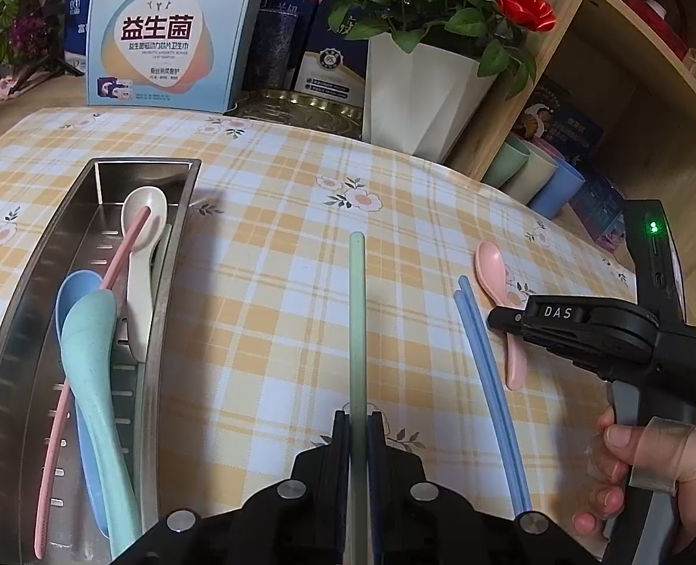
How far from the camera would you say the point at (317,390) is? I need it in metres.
Close to 0.198 m.
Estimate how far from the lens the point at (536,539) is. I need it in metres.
Somewhere near 0.050 m.
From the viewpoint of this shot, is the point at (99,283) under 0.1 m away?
no
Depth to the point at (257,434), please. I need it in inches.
Its depth is about 6.7 in.
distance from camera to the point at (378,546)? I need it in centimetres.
Somewhere near 6.0 cm.
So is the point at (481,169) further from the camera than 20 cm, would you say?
yes
